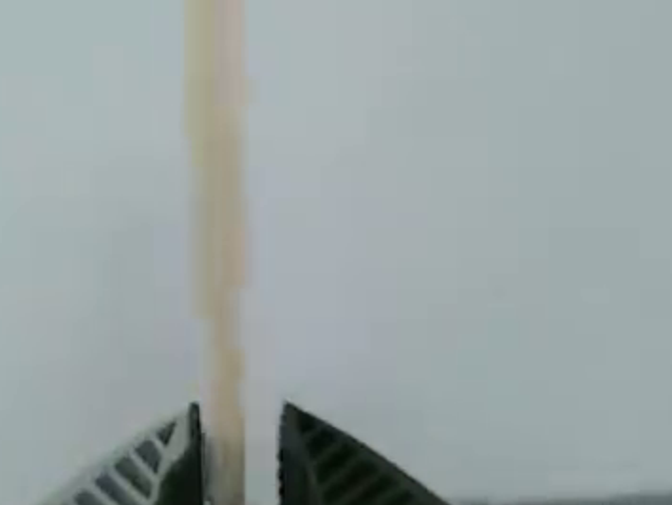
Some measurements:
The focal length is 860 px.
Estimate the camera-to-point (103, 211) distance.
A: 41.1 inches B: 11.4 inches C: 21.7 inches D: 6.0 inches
B

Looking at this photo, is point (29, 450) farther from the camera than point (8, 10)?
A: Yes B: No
A

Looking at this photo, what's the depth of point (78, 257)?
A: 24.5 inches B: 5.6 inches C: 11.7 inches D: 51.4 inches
C

